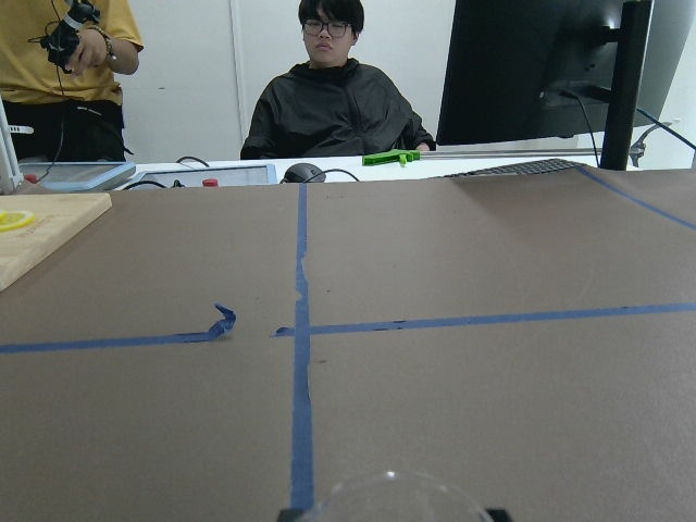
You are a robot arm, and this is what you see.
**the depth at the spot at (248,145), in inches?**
62.5

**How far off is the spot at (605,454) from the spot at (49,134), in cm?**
171.7

